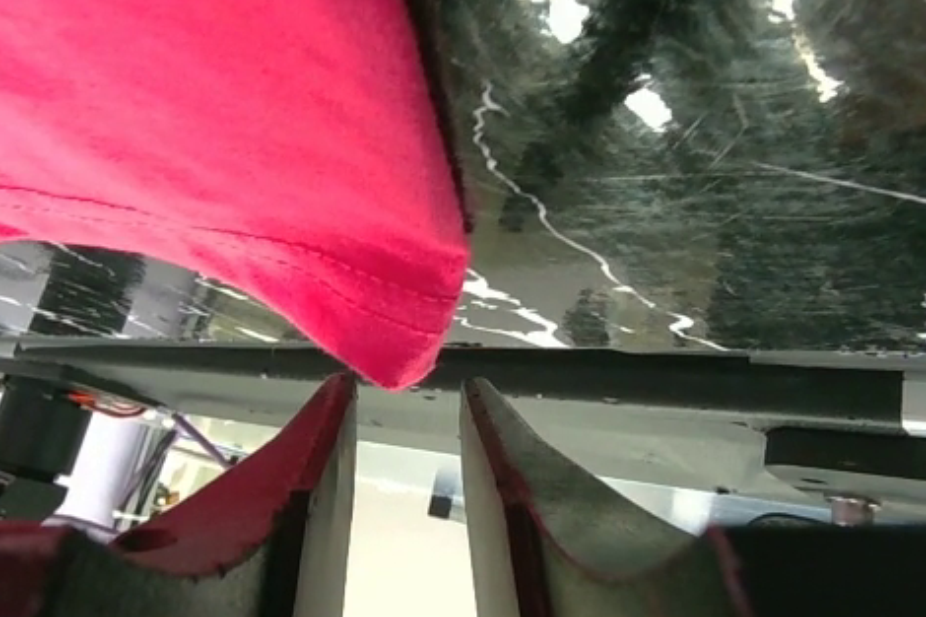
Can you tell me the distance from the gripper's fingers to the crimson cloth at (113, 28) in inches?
3.4
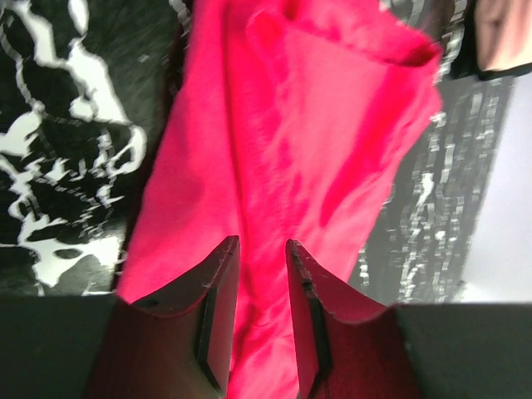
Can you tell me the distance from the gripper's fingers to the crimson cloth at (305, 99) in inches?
3.2
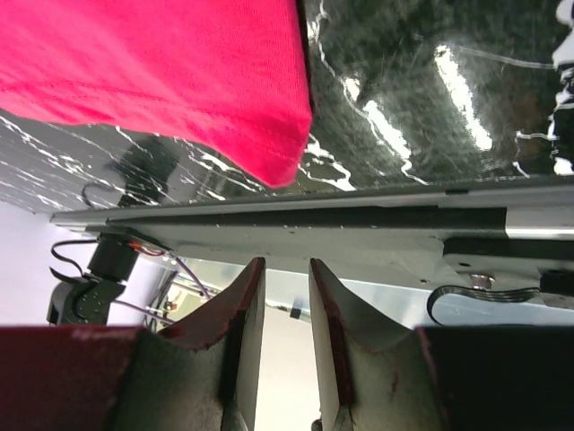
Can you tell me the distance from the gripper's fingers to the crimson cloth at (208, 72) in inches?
3.1
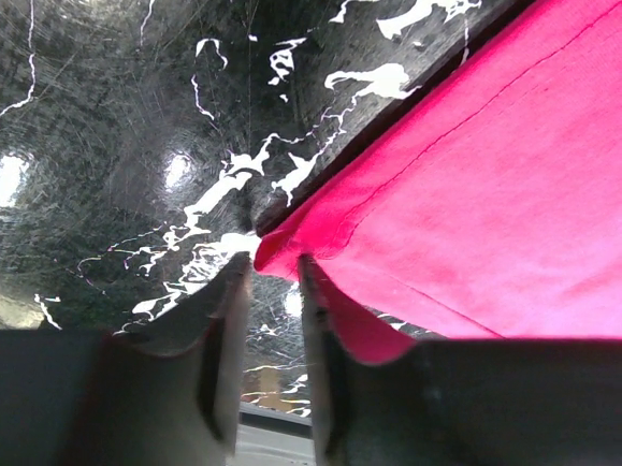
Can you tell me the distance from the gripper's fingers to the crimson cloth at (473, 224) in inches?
2.8
